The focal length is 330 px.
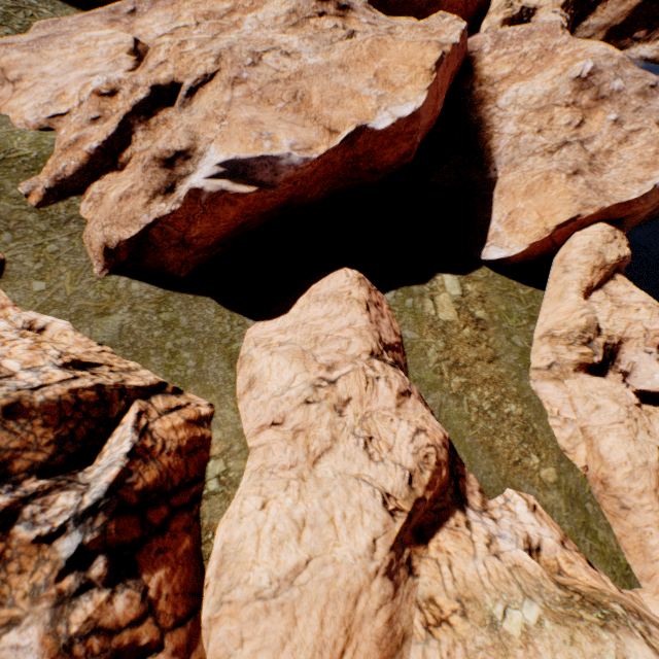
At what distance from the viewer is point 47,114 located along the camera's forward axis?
24.0 metres

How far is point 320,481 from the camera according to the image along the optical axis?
13.6 m

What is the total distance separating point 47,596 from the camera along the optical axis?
29.5 ft

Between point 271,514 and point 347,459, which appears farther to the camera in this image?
point 347,459

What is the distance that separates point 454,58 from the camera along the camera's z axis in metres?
26.3

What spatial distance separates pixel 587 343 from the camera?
2047 cm

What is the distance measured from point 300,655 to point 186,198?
19839 mm

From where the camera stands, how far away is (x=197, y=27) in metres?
33.2

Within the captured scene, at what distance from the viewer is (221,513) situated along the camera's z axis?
13.2 metres

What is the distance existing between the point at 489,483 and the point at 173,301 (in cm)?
2012

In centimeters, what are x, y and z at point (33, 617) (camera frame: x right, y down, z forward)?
(-786, 764, 875)

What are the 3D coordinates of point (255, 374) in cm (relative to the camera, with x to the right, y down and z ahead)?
(-379, 231, 1698)

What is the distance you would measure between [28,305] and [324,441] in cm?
1757

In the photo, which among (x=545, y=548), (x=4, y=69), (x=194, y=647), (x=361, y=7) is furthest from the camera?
(x=361, y=7)

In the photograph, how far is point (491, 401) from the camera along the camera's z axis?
1992 centimetres

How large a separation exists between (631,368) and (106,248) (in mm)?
33125

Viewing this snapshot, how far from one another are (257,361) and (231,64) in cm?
2232

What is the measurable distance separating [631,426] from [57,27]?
2192 inches

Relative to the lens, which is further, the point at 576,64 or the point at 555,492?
the point at 576,64

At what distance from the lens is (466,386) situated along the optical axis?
20.2 metres

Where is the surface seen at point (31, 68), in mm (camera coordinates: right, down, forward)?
(-24200, -21191, 26750)

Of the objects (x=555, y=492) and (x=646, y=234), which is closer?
(x=555, y=492)

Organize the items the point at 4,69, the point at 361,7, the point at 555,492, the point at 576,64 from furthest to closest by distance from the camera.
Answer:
the point at 361,7 > the point at 576,64 > the point at 4,69 > the point at 555,492
